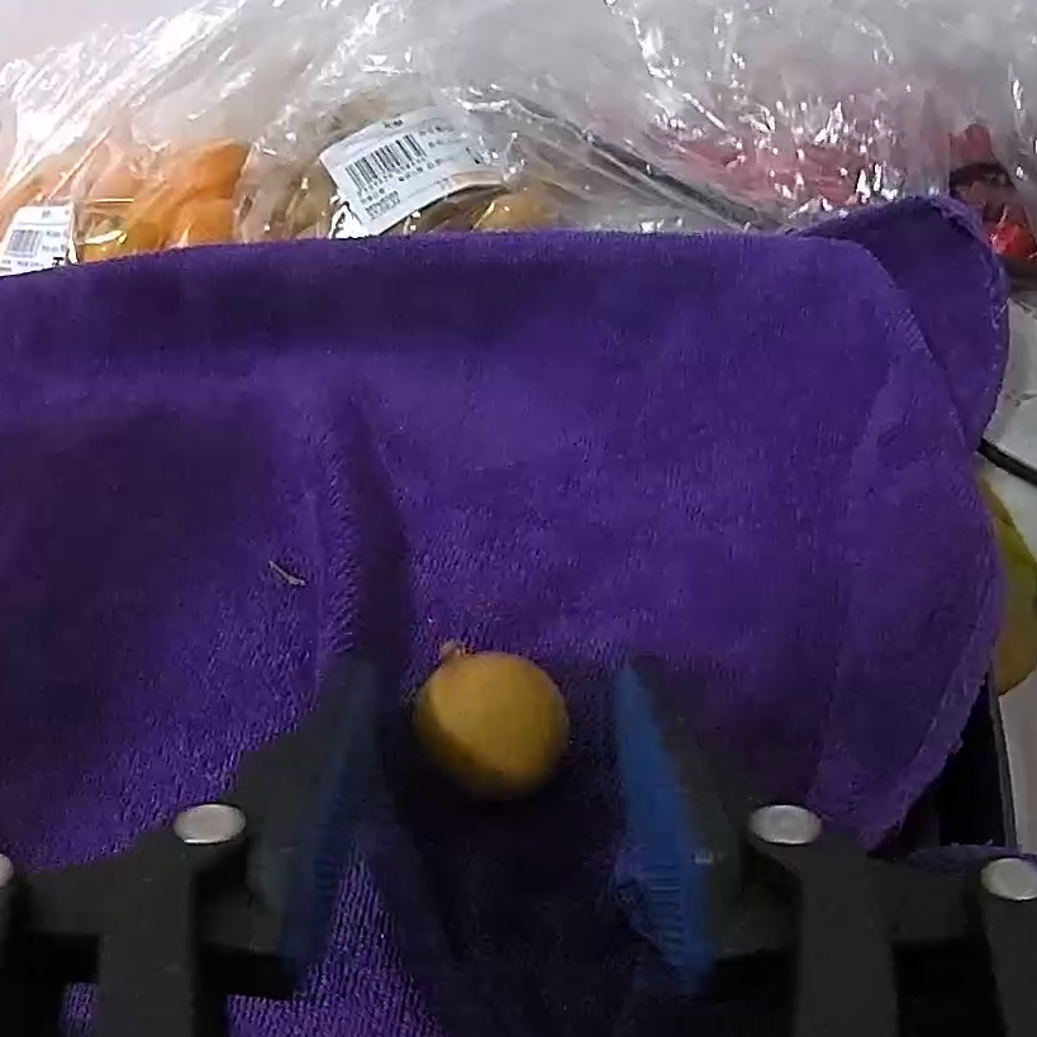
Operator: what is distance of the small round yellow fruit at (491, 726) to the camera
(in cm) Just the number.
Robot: 11.2
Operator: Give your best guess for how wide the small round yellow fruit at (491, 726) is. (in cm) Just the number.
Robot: 2.4
